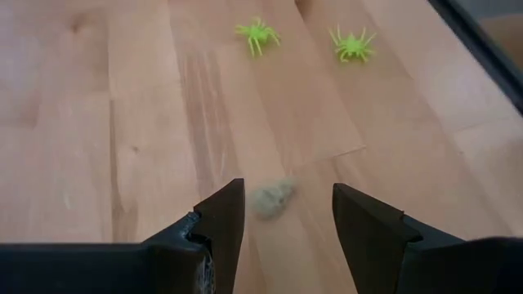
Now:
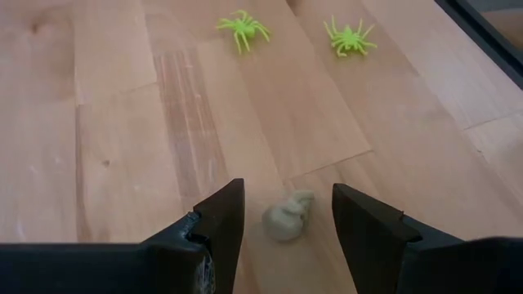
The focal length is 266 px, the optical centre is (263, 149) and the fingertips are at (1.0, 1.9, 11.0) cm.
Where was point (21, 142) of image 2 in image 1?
[65, 129]
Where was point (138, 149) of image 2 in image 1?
[162, 138]
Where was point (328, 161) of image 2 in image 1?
[326, 155]
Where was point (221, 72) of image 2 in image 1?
[235, 73]
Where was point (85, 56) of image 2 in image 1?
[118, 55]
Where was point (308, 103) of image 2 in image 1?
[311, 103]
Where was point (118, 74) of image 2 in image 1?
[146, 72]
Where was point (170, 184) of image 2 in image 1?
[189, 171]
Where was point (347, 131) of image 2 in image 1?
[344, 129]
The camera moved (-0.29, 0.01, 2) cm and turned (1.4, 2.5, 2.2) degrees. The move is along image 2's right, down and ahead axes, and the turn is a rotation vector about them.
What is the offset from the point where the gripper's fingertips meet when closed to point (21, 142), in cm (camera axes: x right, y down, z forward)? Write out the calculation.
In image 1: (65, 129)
Lens distortion: small
Without the rotation = (65, 129) rotated by (-1.4, -2.5, -2.2) degrees = (46, 143)
Disparity in x = 46 - 21 = 25 px
Pixels from centre = 46 - 263 = -217 px
Depth = (focal length * move right - pixels from centre * move ahead) / disparity = (266 * (-0.29) - (-217) * 2) / 25 = (-77.14 - (-434)) / 25 = 356.86 / 25 = 14.3 cm
Right of the camera: about -13.2 cm
Down from the camera: about -0.4 cm
From the fingertips = (right, down, depth) - fingertips = (-13.2, -0.4, 14.3) - (1.0, 1.9, 11.0) = (-14.2, -2.3, 3.3) cm
Between the fingers? no
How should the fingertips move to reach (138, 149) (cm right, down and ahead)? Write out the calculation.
In image 1: (162, 138)
Lens distortion: small, but there's too little parallax to triangulate reliably
Depth: about 13.3 cm
Right of the camera = (x - centre x) * depth / focal length = (138 - 263) * 13.3 / 266 = -6.2 cm
Down from the camera = (y - centre y) * depth / focal length = (149 - 149) * 13.3 / 266 = 0.0 cm
From the fingertips = (right, down, depth) - fingertips = (-6.2, 0.0, 13.3) - (1.0, 1.9, 11.0) = (-7.2, -1.9, 2.3) cm
Between the fingers? no
